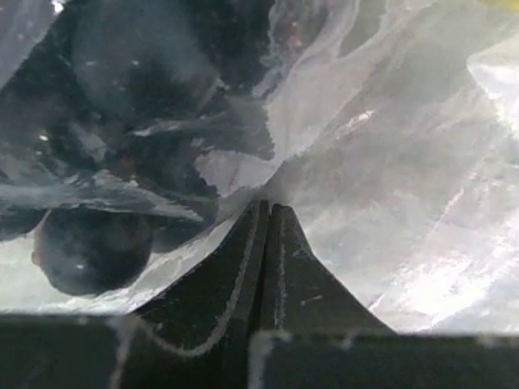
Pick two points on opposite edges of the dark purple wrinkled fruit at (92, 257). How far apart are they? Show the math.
True size ≈ 1.4 cm
Edge pixels: (92, 211), (92, 295)
Apparent size = 295 - 211 = 84 px
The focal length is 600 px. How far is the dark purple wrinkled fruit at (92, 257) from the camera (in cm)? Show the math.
Distance from the camera = focal length · true size / apparent size = 600 · 1.4 / 84 = 10.0 cm
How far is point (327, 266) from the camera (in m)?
0.175
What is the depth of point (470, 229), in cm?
18.4
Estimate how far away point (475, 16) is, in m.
0.135
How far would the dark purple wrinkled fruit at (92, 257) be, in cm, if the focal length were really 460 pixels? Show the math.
Distance from the camera = focal length · true size / apparent size = 460 · 1.4 / 84 = 7.7 cm
